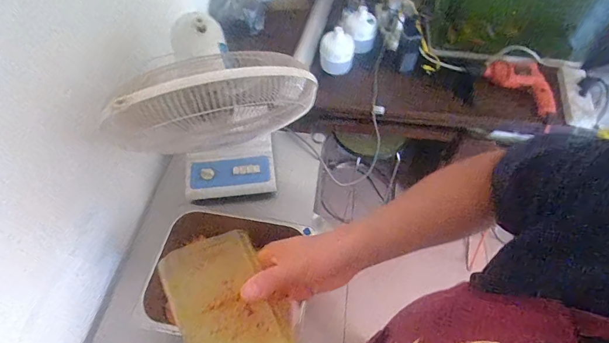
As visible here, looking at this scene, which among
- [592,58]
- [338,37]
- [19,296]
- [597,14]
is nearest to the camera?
[19,296]

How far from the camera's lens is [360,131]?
1.229m

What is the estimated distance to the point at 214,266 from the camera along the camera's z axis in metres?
0.349

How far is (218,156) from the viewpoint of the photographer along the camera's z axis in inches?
38.94

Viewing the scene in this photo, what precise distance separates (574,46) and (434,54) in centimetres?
64.5

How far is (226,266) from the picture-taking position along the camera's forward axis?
0.354 m

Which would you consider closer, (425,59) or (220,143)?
(220,143)

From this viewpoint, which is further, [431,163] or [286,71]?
[431,163]

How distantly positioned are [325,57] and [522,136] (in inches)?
26.45

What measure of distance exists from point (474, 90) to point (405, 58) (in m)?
0.236

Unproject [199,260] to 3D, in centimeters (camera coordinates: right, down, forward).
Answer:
(-10.0, 8.5, 34.8)

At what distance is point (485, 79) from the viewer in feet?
3.663

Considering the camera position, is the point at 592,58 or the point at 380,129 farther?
the point at 592,58

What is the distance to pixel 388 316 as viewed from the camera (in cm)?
135.2

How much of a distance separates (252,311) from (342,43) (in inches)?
38.16

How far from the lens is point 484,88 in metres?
1.112

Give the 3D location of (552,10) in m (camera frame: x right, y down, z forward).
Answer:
(0.843, -0.545, 1.236)

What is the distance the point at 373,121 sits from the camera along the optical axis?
1170mm

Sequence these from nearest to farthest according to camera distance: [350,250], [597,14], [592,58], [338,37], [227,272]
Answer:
[227,272] < [350,250] < [338,37] < [597,14] < [592,58]

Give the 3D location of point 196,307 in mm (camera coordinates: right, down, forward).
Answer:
(-97, 122, 326)

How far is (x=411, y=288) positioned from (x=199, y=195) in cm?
88.0

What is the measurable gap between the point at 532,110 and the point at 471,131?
7.29 inches

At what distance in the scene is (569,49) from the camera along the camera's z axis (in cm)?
140.7
